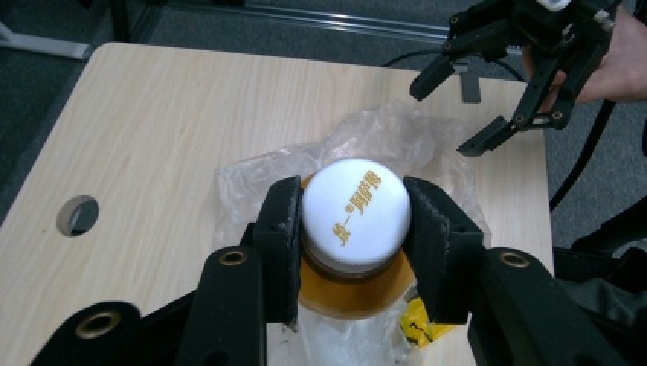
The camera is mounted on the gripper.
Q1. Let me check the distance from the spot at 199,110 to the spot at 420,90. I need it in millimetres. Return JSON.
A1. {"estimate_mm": 272}

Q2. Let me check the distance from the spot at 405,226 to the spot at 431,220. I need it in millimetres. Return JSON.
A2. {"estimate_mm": 10}

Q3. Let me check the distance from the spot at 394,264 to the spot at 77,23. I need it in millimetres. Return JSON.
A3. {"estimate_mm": 1781}

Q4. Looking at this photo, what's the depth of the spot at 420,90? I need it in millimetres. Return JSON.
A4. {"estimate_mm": 293}

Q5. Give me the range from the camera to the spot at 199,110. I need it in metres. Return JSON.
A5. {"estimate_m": 0.416}

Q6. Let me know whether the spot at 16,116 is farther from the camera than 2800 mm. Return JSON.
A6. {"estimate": false}

